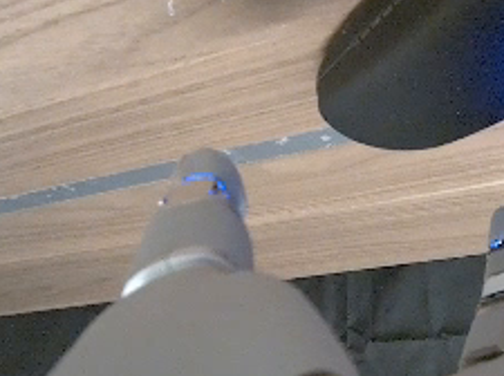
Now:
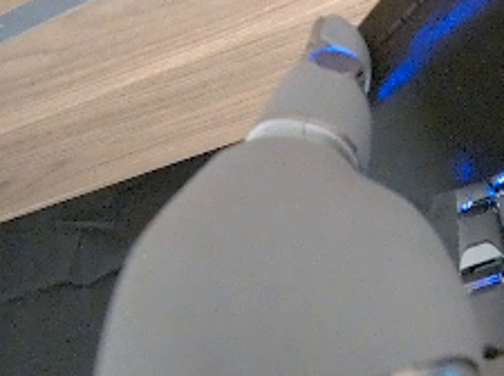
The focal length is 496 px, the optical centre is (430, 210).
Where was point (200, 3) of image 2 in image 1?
[269, 189]
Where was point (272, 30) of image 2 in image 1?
[335, 212]
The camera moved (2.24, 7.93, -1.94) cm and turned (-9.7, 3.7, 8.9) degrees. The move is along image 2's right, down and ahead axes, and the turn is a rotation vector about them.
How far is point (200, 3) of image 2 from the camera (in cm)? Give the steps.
Same point in image 1: (269, 189)
Lens distortion: small, but non-square pixels can throw off triangulation
Depth by eye ≈ 33.2 cm
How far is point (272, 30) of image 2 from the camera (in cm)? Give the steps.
Same point in image 1: (335, 212)
Lens distortion: small, but non-square pixels can throw off triangulation
Depth by eye ≈ 38.0 cm
